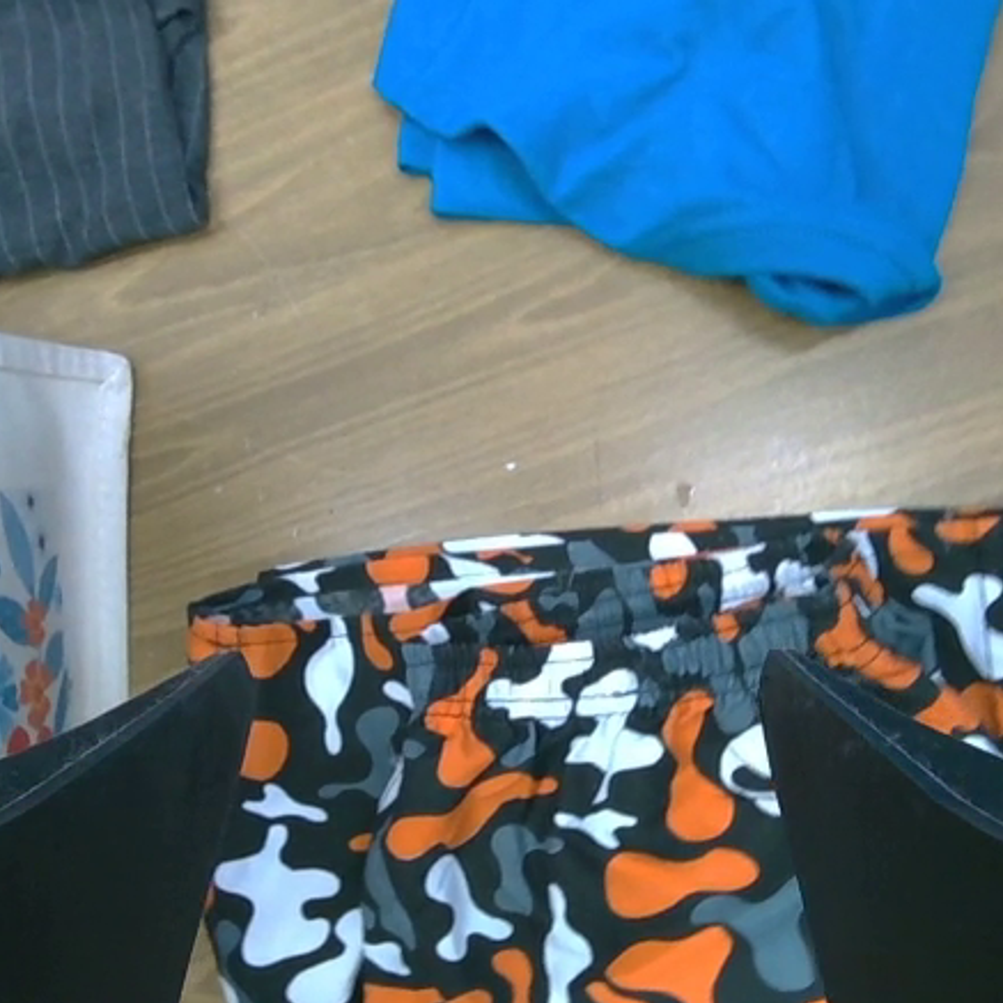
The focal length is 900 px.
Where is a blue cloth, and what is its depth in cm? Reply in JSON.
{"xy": [767, 143], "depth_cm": 30.6}
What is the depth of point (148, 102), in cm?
36.1
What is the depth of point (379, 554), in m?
0.35
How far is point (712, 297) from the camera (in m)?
0.34
